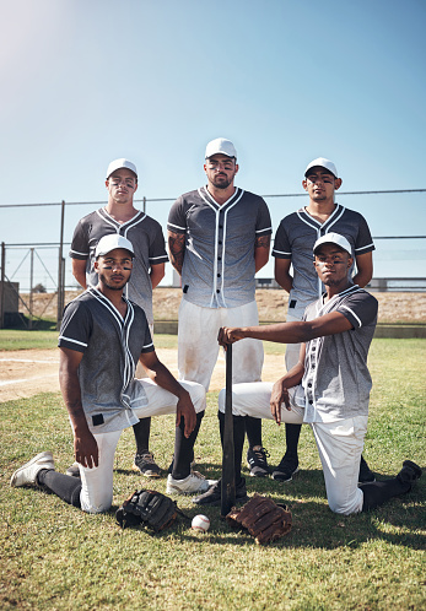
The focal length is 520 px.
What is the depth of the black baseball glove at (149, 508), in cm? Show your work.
Opposite edges: (121, 506), (182, 514)
Real span ≈ 34.6 cm
Span in the image = √((182 − 121)² + (514 − 506)²) = 62 px
Depth = focal length × real span ÷ span in the image = 520 × 34.6 ÷ 62 = 290.2 cm
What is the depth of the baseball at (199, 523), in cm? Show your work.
Opposite edges: (191, 523), (210, 523)
Real span ≈ 10.6 cm
Span in the image = 210 − 191 = 19 px
Depth = focal length × real span ÷ span in the image = 520 × 10.6 ÷ 19 = 290.1 cm
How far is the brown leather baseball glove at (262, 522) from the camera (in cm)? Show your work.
Opposite edges: (233, 507), (279, 538)
Real span ≈ 29.7 cm
Span in the image = √((279 − 233)² + (538 − 507)²) = 55 px
Depth = focal length × real span ÷ span in the image = 520 × 29.7 ÷ 55 = 280.8 cm
